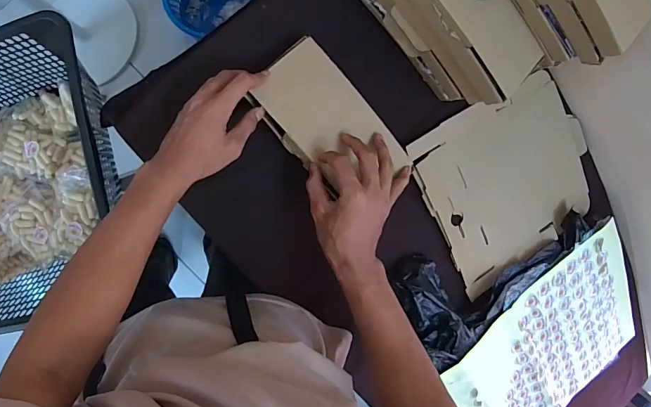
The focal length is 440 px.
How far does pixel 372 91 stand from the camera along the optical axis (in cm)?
51.8

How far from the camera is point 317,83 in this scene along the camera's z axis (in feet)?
1.612

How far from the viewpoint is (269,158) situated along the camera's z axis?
54.2 cm

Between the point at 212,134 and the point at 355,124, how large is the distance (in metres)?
0.175

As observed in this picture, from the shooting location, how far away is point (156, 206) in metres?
0.382

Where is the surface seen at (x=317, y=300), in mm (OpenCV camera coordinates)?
(-9, 125, 552)

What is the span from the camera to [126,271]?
35.5cm

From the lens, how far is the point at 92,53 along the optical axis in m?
1.107

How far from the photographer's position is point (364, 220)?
1.466 ft

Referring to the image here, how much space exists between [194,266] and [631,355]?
1.243 m

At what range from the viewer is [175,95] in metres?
0.474

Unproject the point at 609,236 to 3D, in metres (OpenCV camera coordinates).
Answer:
(0.488, 0.042, 0.619)

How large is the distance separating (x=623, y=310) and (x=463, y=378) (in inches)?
15.60

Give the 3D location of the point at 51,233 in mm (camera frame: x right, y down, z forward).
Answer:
(-465, 45, 633)

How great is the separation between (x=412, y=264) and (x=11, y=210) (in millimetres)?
678

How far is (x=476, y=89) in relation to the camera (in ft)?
1.479

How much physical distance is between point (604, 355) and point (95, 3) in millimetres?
1603

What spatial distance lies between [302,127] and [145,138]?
179 mm
